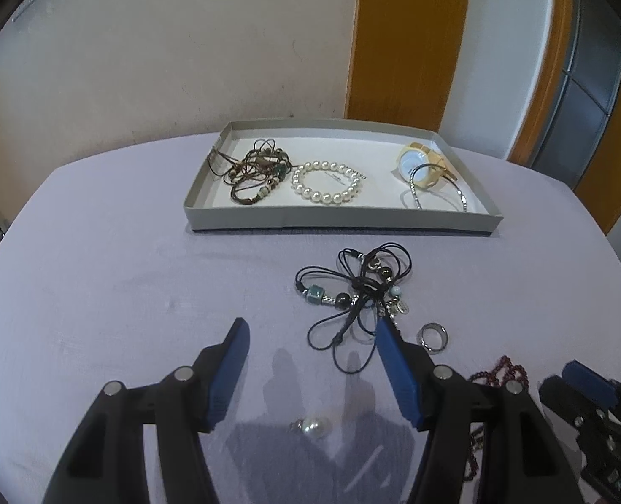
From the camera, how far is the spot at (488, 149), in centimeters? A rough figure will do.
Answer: About 40 centimeters.
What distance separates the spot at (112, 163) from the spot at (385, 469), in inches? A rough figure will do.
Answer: About 19 inches.
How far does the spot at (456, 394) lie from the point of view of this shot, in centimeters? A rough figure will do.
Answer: About 6 centimeters.
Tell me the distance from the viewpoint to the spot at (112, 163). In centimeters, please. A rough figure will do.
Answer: About 31 centimeters.
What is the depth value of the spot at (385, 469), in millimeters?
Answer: About 103 millimeters.
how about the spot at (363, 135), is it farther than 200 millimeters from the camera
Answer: Yes.
